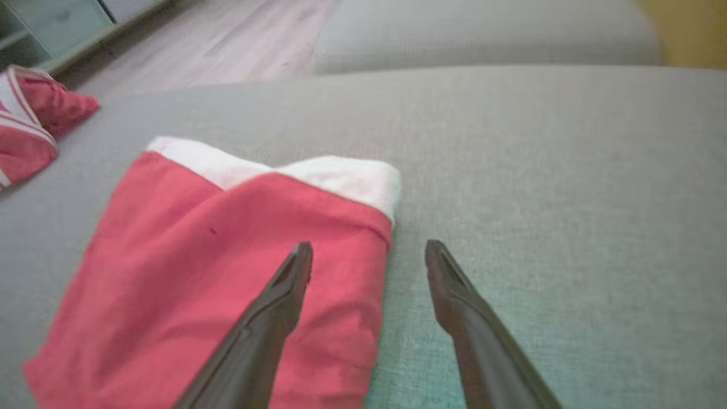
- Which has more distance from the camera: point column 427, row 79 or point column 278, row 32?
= point column 278, row 32
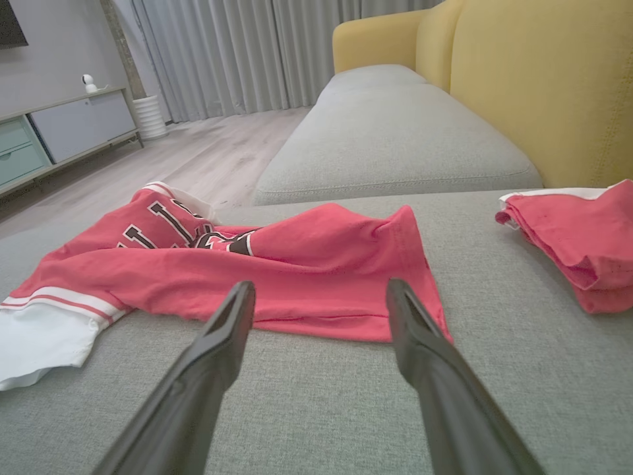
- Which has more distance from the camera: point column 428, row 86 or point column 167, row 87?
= point column 167, row 87
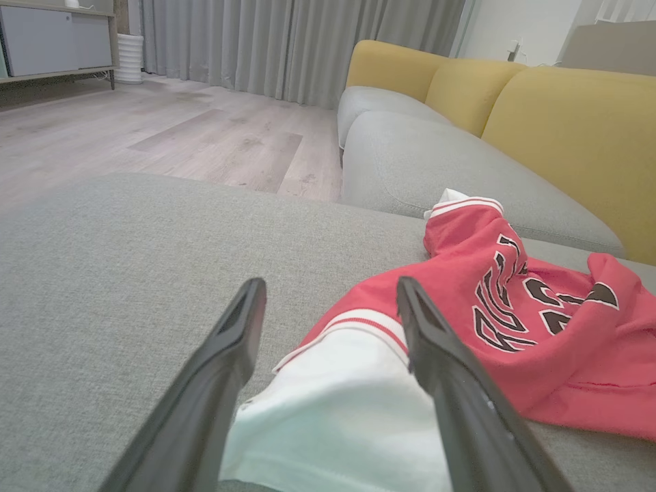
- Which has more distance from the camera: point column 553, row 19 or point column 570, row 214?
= point column 553, row 19
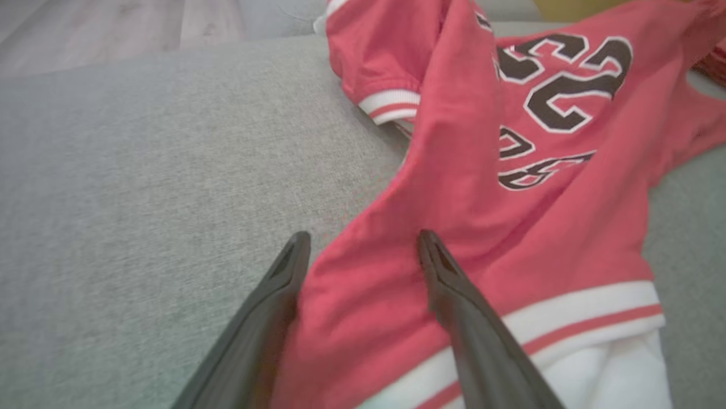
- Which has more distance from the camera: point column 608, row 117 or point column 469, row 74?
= point column 608, row 117
